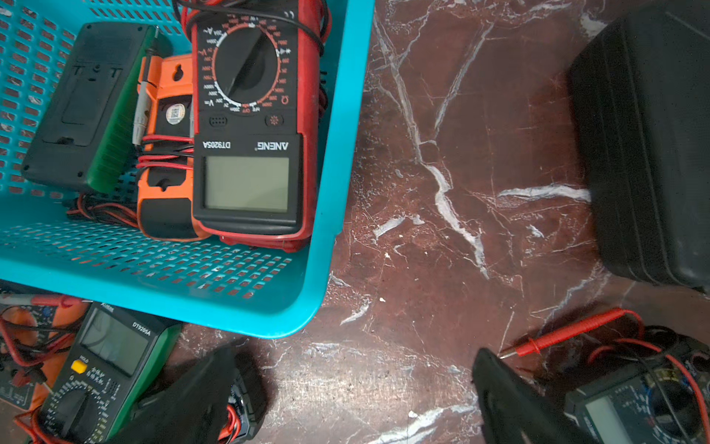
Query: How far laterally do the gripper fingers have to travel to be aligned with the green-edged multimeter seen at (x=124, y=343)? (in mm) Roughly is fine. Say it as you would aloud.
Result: Two hundred twenty-one millimetres left
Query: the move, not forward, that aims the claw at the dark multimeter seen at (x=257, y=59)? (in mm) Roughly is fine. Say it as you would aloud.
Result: Sixty-one millimetres left and one hundred two millimetres up
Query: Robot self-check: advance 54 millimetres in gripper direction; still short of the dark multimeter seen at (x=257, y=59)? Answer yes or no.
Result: Yes
